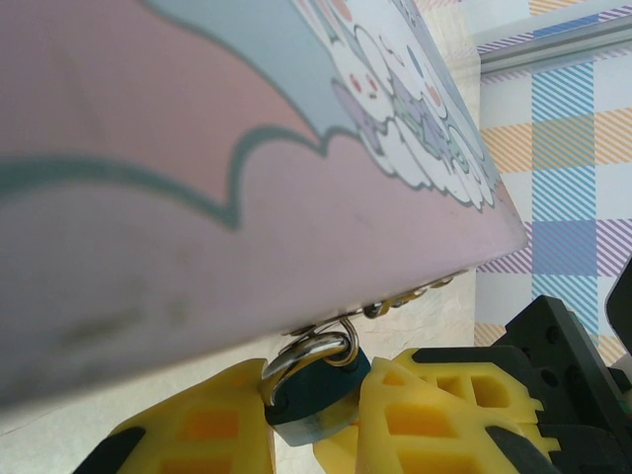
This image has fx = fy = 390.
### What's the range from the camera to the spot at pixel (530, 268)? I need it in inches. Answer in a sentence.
The range from the camera to the spot at pixel (530, 268) is 25.2 in.

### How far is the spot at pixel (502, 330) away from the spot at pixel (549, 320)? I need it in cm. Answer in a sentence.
The real-world distance between the spot at pixel (502, 330) and the spot at pixel (549, 320) is approximately 56.9 cm.

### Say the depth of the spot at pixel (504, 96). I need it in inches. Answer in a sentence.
The camera sees the spot at pixel (504, 96) at a depth of 27.7 in.

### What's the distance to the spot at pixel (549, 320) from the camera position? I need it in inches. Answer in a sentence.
The distance from the camera to the spot at pixel (549, 320) is 5.7 in.

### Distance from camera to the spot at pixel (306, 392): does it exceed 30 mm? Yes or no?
yes

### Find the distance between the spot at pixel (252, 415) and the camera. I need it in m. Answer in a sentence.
From the viewpoint of this photo, the spot at pixel (252, 415) is 0.068 m away.

